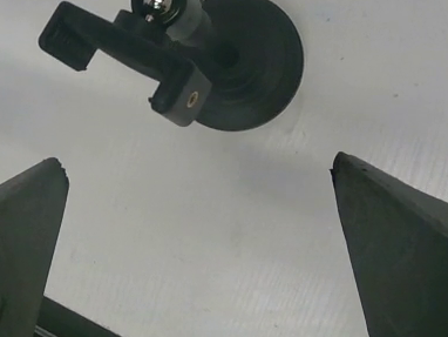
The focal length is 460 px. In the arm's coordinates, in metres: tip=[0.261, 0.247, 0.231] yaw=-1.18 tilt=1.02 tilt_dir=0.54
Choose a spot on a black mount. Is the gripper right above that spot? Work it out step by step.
Black mount: at (223, 54)
Spot straight below the gripper: (270, 163)
Gap right in the picture ≈ -0.026 m
Gap up in the picture ≈ 0.078 m
Picture right, in the arm's axes = (cos(yaw), sin(yaw)) = (cos(-1.18), sin(-1.18)) = (0.381, -0.925)
Picture up, in the arm's axes = (-sin(yaw), cos(yaw)) = (0.925, 0.381)
Move = gap right × picture right + gap up × picture up = -0.026 × (0.381, -0.925) + 0.078 × (0.925, 0.381) = (0.062, 0.054) m
Target = tip + move = (0.261, 0.247) + (0.062, 0.054) = (0.323, 0.301) m
Distance to move = √(0.062² + 0.054²) = 0.082 m
Lined up (within 0.02 m)? 0.082 ≥ 0.02, so no
